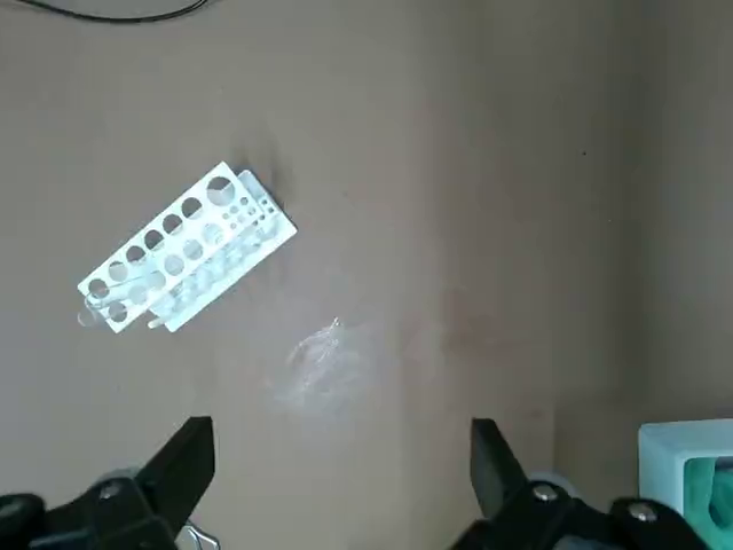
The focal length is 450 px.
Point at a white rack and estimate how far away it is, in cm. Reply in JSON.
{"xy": [182, 251], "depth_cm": 48.4}
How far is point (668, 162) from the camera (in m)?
0.541
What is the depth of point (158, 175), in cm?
57.1
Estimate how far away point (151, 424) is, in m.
0.626
